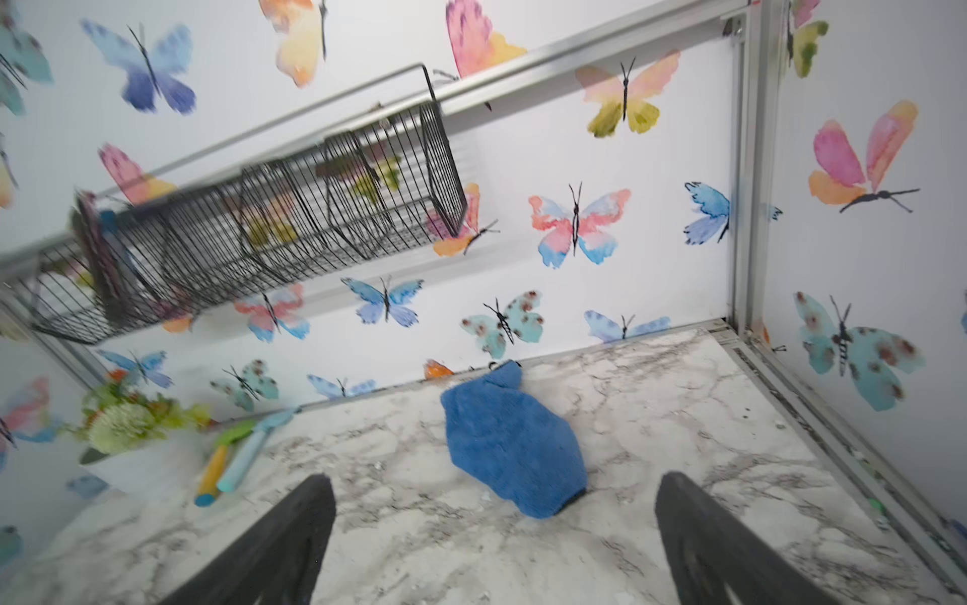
Locate the rag with one point. Don't guess: give can't see it if it isn't shown.
(513,449)
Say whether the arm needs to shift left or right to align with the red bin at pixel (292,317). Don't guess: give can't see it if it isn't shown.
can't see it
